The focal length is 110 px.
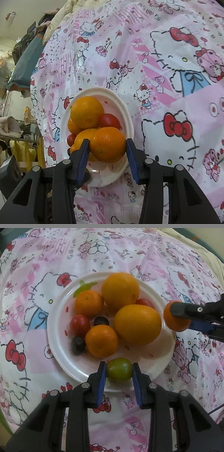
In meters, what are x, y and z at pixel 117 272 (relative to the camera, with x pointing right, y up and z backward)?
(0.010, 0.142, -0.189)

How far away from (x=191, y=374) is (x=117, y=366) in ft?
0.529

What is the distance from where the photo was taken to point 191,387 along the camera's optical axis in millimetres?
149

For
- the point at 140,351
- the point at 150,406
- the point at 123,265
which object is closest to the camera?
the point at 150,406

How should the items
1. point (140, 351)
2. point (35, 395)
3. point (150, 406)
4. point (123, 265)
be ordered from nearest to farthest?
point (150, 406) < point (35, 395) < point (140, 351) < point (123, 265)

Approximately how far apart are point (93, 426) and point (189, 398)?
13.0 cm

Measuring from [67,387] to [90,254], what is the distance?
268mm

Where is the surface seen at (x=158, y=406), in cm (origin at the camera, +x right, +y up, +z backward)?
(2.8, -4.2, -5.3)

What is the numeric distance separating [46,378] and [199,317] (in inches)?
7.68

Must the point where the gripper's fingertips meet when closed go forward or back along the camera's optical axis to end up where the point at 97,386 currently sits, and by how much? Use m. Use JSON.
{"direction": "back", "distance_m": 0.051}

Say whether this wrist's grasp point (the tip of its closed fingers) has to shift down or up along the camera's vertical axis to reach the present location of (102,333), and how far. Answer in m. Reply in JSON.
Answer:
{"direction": "up", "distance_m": 0.041}

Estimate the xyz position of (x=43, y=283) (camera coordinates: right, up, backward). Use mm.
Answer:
(-135, 108, -153)

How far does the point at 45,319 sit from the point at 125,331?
12.0 cm

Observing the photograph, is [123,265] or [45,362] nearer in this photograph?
[45,362]

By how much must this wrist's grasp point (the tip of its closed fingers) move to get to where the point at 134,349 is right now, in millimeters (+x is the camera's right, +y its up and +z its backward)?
(27, 18, -31)

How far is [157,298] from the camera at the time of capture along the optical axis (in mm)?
173

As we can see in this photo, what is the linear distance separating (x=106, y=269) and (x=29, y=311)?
6.52 inches

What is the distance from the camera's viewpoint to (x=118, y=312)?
12.9cm

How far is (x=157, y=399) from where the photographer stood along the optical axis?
0.059m

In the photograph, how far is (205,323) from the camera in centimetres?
10.8

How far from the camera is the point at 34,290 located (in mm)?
138

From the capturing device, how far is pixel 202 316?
0.258 ft

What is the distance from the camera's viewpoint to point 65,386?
0.119 meters

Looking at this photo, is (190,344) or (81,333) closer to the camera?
(81,333)

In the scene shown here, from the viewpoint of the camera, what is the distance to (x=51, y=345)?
119mm

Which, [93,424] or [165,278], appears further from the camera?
[165,278]

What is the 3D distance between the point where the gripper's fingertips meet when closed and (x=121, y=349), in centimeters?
3.4
